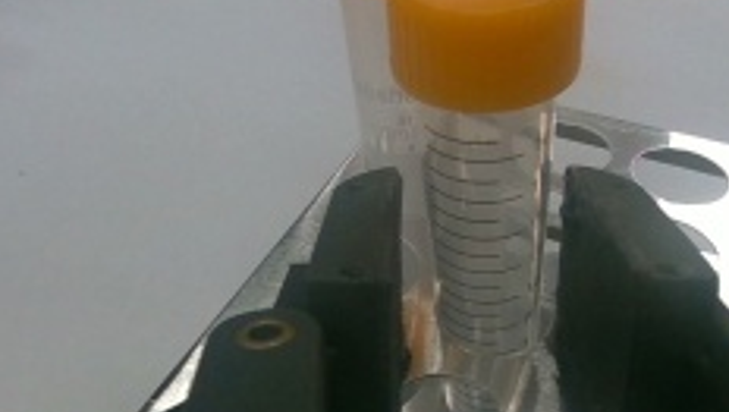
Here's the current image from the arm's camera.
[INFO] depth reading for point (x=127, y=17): 35.6 centimeters
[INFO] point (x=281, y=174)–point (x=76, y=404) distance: 10.4 centimeters
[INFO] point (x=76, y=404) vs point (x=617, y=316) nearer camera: point (x=617, y=316)
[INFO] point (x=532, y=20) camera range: 6.5 centimeters
